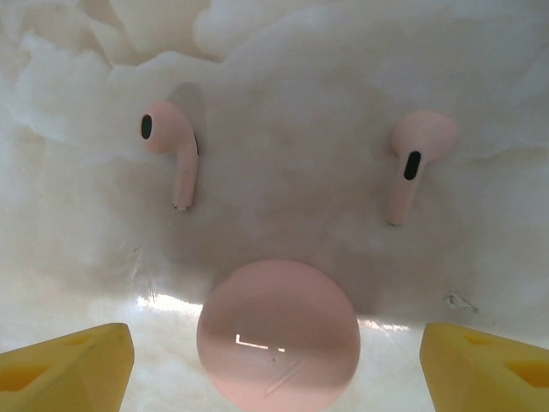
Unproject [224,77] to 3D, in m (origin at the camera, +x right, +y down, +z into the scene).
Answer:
(-0.015, -0.038, 0.103)

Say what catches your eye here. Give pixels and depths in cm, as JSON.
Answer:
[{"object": "round pink charging case", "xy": [278, 337], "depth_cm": 9.8}]

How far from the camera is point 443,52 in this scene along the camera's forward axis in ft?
0.315

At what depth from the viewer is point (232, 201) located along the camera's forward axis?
110 millimetres

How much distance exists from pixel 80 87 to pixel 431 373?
0.433 feet

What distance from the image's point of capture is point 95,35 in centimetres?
10.5

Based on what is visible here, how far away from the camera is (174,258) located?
0.379 ft

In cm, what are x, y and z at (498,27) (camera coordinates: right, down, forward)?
(6.1, -4.9, 9.3)

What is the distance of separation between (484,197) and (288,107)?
0.212 feet

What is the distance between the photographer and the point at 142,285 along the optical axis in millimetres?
119

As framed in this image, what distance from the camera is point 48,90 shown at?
4.30 inches

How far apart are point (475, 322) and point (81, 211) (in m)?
0.135

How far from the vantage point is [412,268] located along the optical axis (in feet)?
0.355

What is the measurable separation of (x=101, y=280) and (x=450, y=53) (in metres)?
0.132

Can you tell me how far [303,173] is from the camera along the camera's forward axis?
106mm
